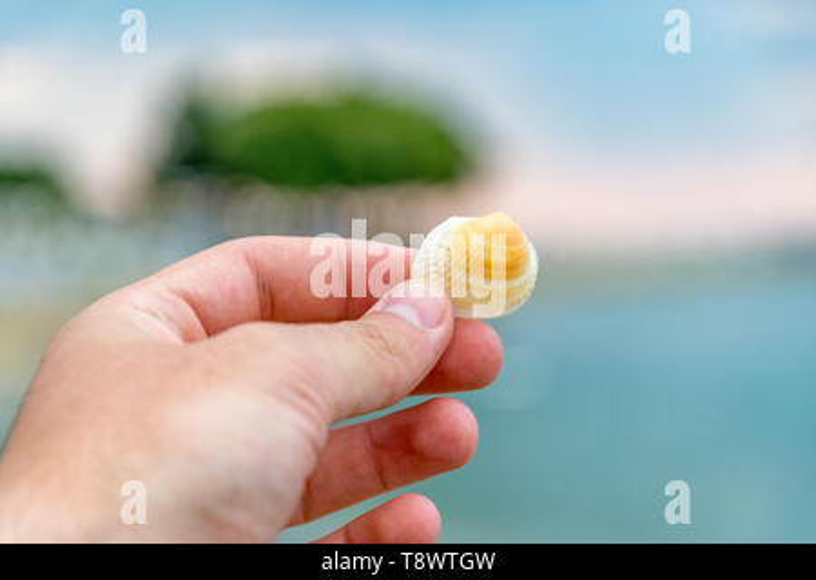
Is the width of the seashell @ (479, 265) above 12 mm? Yes or no? Yes
What's the depth to the seashell @ (479, 265)? Approximately 242 mm
